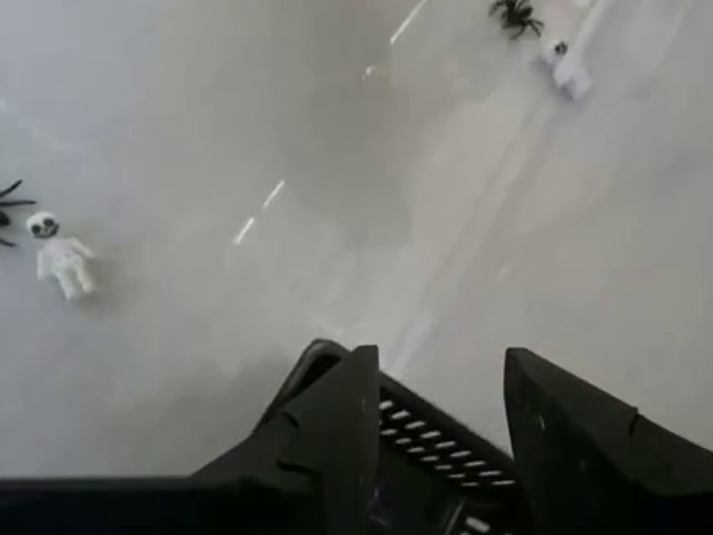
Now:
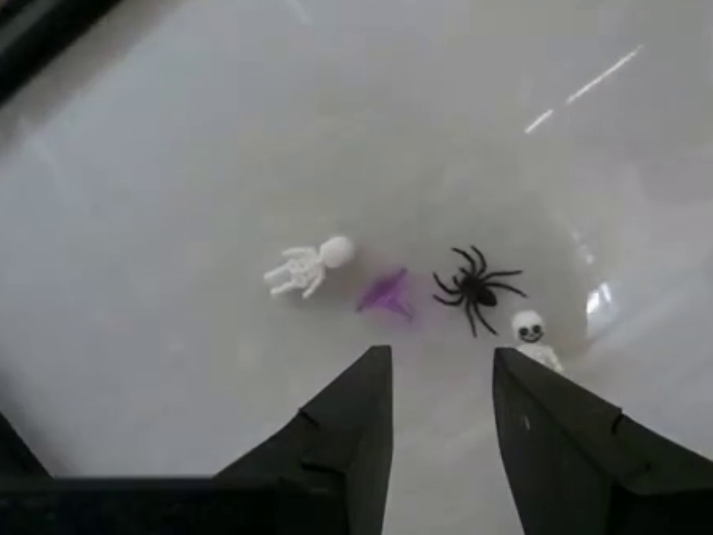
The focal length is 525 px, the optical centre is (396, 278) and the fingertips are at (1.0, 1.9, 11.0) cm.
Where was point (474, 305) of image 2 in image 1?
out of view
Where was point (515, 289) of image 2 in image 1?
[25, 201]
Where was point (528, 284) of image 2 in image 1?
[33, 192]
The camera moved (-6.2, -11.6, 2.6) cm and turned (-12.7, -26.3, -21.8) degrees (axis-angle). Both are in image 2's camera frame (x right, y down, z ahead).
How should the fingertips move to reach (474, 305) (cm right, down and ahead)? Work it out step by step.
Same point in image 1: out of view, so can't triangulate
Estimated depth ≈ 20.1 cm
Right of the camera = (x − centre x) × depth ÷ focal length = (474 − 396) × 20.1 ÷ 525 = 3.0 cm
Down from the camera = (y − centre y) × depth ÷ focal length = (305 − 278) × 20.1 ÷ 525 = 1.0 cm
Offset = (right, down, depth) − fingertips = (3.0, 1.0, 20.1) − (1.0, 1.9, 11.0) = (2.0, -0.9, 9.1) cm
Is that point where the fingertips would close? no
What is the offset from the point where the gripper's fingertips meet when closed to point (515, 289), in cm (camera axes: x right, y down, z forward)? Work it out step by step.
Same point in image 1: (25, 201)
Lens distortion: small
Corrected for the turn = (25, 201) rotated by (12.7, 26.3, 21.8) degrees = (362, 21)
Parallax in y = 21 − 289 = -268 px
Pixels from centre = 21 − 278 = -257 px
Depth = (focal length × move down − pixels from centre × move ahead) ÷ parallax = (525 × (-11.6) − (-257) × 2.6) ÷ (-268) = (-6090 − (-668.2)) ÷ (-268) = -5421.8 ÷ (-268) = 20.2 cm
Right of the camera = (x − centre x) × depth ÷ focal length = (515 − 396) × 20.2 ÷ 525 = 4.6 cm
Down from the camera = (y − centre y) × depth ÷ focal length = (289 − 278) × 20.2 ÷ 525 = 0.4 cm
Offset = (right, down, depth) − fingertips = (4.6, 0.4, 20.2) − (1.0, 1.9, 11.0) = (3.6, -1.5, 9.2) cm
Is that point where the fingertips would close? no
